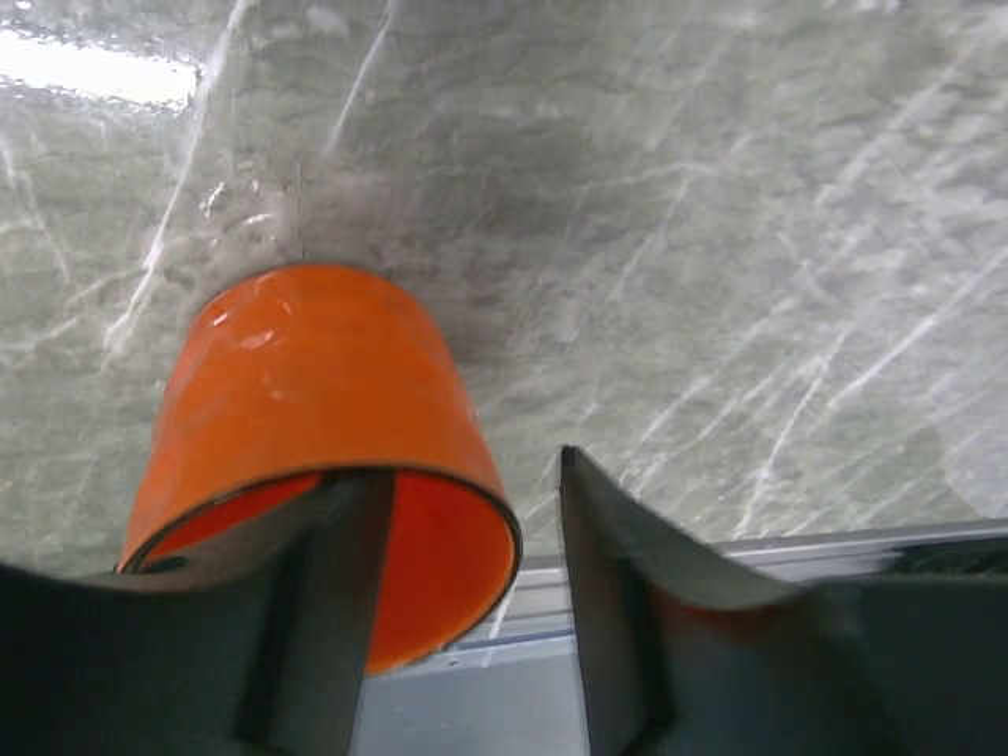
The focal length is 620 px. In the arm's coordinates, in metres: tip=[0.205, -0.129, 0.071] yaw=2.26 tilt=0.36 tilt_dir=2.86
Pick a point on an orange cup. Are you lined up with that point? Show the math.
Orange cup: at (312, 370)
Spot straight below the gripper: (477, 455)
Offset right in the image: about -0.034 m
Offset up in the image: about 0.025 m
Image right, in the arm's axes = (cos(yaw), sin(yaw)) = (cos(2.26), sin(2.26)) = (-0.636, 0.772)
Image up, in the arm's axes = (-sin(yaw), cos(yaw)) = (-0.772, -0.636)
Move = offset right * image right + offset up * image up = -0.034 * (-0.636, 0.772) + 0.025 * (-0.772, -0.636) = (0.002, -0.042) m
New position = tip + move = (0.205, -0.129) + (0.002, -0.042) = (0.207, -0.171) m
Distance to move = sqrt(0.002^2 + (-0.042)^2) = 0.042 m
Lined up (within 0.02 m)? 0.042 >= 0.02, so no
